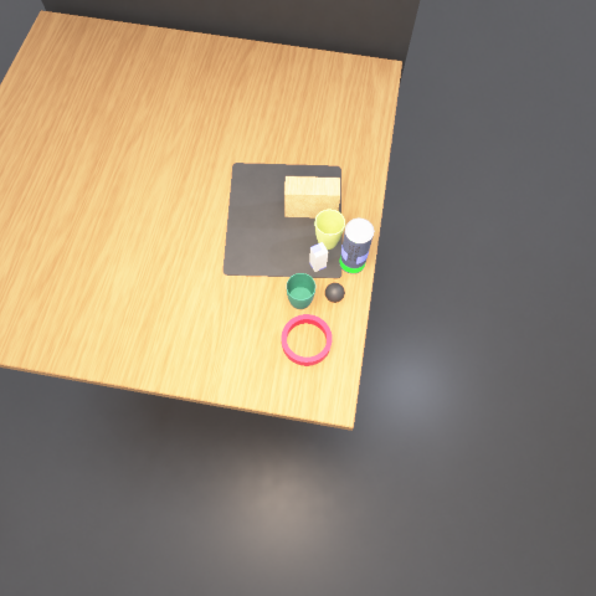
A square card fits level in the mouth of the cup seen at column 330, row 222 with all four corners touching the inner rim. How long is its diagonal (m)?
0.056 metres
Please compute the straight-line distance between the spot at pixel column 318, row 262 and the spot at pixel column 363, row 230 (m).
0.125 metres
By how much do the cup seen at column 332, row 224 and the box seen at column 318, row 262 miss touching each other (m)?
0.013 metres
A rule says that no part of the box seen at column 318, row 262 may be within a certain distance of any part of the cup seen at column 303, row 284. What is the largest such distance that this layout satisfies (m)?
0.038 metres
